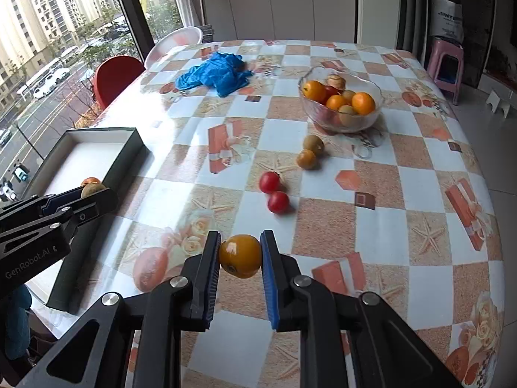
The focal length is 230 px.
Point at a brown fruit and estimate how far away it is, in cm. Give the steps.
Location: (311, 143)
Endpoints: (304, 138), (324, 150)
Size in pixels = sqrt((324 - 304)^2 + (150 - 138)^2) = 23 px
Actual size: about 2.8 cm
Depth = focal length * actual size / size in pixels = 230 * 2.8 / 23 = 28.0 cm
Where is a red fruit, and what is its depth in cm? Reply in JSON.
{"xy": [270, 179], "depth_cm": 24.1}
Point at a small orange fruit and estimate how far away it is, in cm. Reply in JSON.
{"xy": [363, 102], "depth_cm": 25.1}
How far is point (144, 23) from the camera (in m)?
1.080
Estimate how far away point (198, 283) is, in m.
0.077
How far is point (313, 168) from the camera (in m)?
0.264
